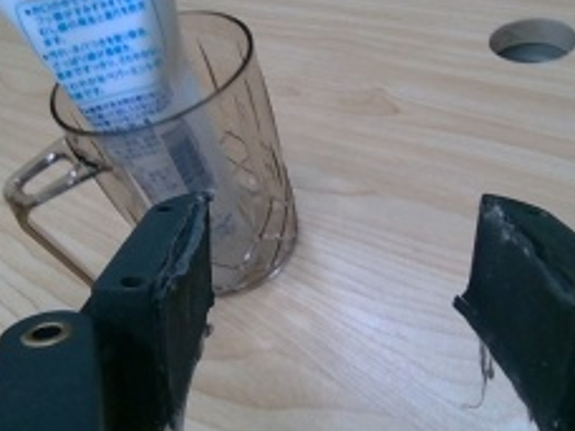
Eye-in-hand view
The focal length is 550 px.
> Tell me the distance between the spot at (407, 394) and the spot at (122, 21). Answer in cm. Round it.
16 centimeters
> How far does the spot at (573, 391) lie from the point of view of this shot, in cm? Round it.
7 centimeters
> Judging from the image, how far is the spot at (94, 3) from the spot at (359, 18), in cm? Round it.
27 centimeters
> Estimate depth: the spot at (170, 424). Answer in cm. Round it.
8 centimeters
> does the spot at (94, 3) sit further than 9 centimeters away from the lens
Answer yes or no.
yes
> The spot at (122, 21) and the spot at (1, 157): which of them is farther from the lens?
the spot at (1, 157)
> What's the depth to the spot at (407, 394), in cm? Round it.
20 centimeters
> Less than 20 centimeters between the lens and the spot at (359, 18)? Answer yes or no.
no
